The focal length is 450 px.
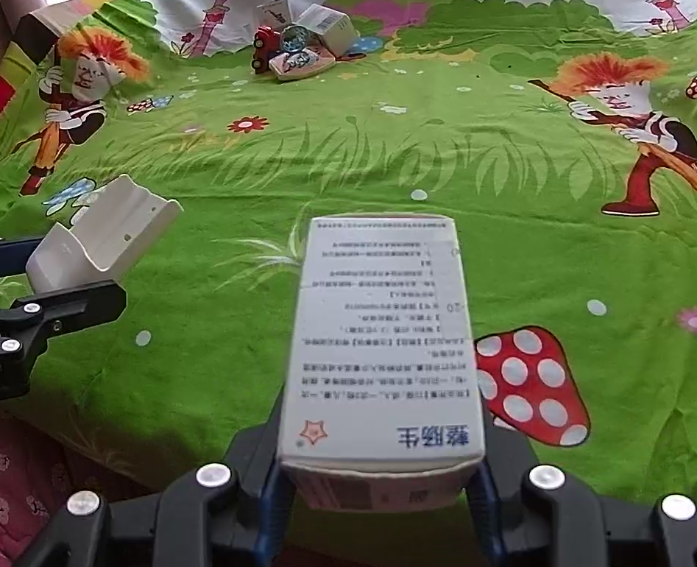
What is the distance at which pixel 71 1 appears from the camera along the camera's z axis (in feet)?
1.415

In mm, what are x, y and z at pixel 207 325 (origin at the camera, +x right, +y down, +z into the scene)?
(-71, 21, 220)

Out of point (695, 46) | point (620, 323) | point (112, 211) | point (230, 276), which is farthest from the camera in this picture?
point (695, 46)

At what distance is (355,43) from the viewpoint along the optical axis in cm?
48.4

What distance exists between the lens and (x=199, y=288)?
0.788 ft

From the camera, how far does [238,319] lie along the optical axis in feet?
0.722

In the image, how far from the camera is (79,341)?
0.738ft

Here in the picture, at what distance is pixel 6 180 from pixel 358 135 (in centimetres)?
36.3

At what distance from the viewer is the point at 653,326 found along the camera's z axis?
0.177 m

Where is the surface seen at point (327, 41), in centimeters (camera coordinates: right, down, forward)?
(-2.7, -26.7, 45.2)

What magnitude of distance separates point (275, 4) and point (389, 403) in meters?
0.543

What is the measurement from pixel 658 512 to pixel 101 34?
654 millimetres

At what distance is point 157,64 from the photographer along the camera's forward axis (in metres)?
0.504

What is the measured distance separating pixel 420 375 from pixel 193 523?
2.04 inches

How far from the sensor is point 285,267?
9.40 inches

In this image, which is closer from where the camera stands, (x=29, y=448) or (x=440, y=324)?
(x=440, y=324)

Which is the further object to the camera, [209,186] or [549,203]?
[209,186]

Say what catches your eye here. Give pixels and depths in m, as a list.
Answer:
- Chinese-printed box [381,344]: 0.094 m
